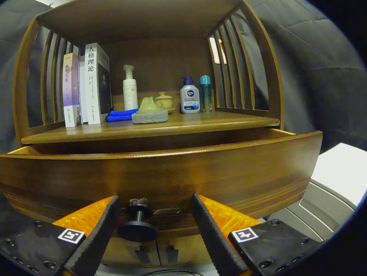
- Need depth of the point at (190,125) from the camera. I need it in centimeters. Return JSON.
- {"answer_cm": 24.8}
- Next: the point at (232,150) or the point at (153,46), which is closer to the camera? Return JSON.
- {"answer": "point at (232,150)"}
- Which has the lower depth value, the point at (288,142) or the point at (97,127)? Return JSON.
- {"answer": "point at (288,142)"}
